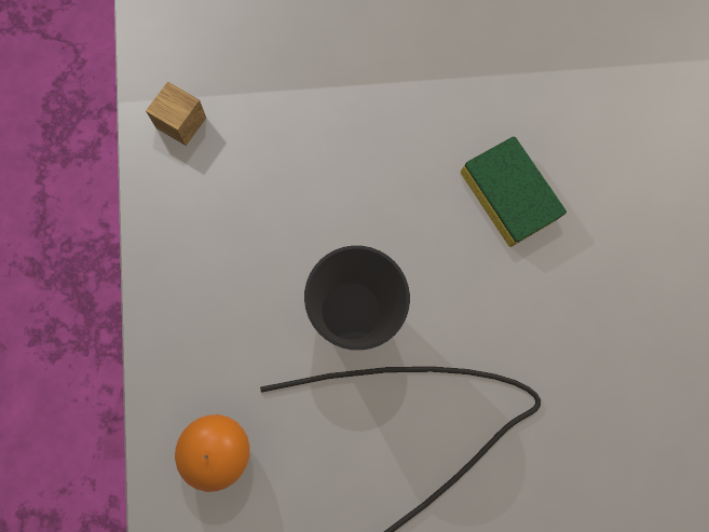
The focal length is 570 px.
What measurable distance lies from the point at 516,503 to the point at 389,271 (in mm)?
256

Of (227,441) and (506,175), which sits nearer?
(227,441)

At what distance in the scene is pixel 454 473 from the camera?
548mm

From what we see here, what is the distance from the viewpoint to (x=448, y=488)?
21.27 inches

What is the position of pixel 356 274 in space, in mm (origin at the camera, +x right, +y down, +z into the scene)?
(2, 8, 553)

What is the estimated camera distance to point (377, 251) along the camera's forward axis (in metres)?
0.494

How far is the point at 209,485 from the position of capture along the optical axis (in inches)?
18.97

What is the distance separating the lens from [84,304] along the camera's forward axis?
1.301 m

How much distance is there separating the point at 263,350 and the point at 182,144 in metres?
0.236

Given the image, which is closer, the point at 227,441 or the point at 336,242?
the point at 227,441

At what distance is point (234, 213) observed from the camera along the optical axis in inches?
23.13

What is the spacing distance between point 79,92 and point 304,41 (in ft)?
3.354

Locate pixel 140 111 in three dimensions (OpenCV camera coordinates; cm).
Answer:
(-23.0, -16.6, 60.4)

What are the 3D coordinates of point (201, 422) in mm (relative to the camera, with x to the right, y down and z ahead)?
(-135, 137, 497)

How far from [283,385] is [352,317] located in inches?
3.73

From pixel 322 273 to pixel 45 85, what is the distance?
125.9cm

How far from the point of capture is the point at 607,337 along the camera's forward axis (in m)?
0.588

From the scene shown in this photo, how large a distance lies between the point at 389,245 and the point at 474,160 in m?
0.125

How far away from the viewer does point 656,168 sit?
633mm

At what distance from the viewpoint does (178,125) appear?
563mm
